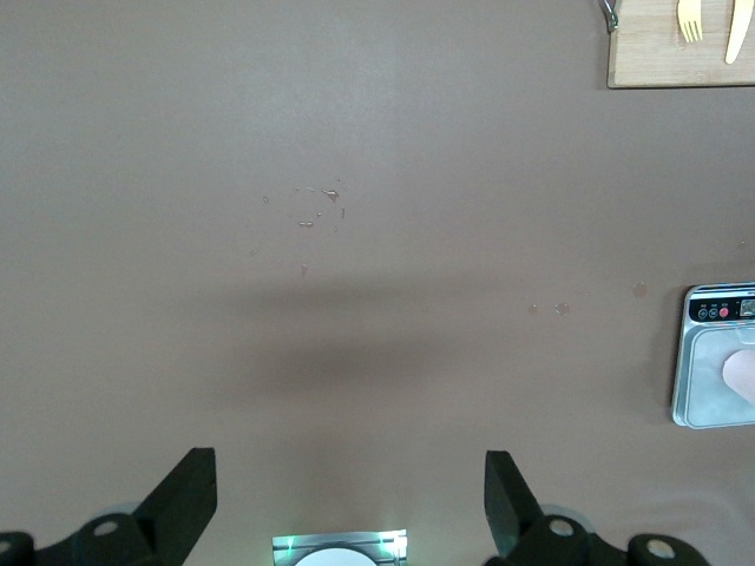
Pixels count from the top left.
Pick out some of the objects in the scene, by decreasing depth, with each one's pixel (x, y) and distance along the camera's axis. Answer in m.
1. silver digital scale: [715, 374]; 0.604 m
2. wooden cutting board: [648, 47]; 0.524 m

